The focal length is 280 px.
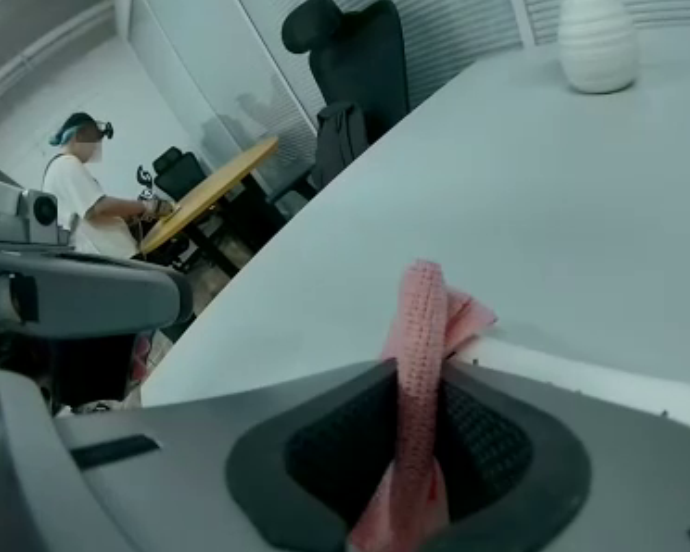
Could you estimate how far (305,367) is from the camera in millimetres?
207

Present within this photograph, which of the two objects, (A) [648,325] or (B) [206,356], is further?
(B) [206,356]

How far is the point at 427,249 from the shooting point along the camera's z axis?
210 mm

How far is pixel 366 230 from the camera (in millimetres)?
280

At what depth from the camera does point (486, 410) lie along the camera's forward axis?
0.226ft

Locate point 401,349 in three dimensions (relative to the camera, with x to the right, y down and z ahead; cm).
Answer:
(1.9, 2.6, 9.7)

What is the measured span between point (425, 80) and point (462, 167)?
2.465ft

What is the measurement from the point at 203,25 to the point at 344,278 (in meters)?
1.944

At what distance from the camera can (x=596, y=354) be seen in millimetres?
96

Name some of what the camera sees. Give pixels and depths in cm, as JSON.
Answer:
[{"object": "pink cloth", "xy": [418, 391], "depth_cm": 9.4}]

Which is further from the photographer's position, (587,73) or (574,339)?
(587,73)

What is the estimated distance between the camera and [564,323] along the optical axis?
0.114 m

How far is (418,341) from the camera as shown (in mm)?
94

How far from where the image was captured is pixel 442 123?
371 mm

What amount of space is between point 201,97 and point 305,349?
8.257 feet

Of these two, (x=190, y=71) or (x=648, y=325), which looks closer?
(x=648, y=325)

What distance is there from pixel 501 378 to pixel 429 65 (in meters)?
0.969

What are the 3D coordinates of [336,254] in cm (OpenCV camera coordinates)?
(-0.9, -2.1, 28.1)
